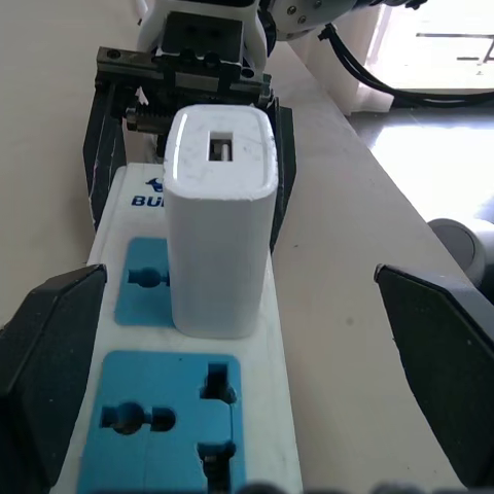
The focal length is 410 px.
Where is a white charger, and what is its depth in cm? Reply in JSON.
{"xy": [219, 218], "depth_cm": 8.7}
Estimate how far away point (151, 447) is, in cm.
9.0
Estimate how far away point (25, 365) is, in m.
0.06
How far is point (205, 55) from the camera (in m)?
0.17
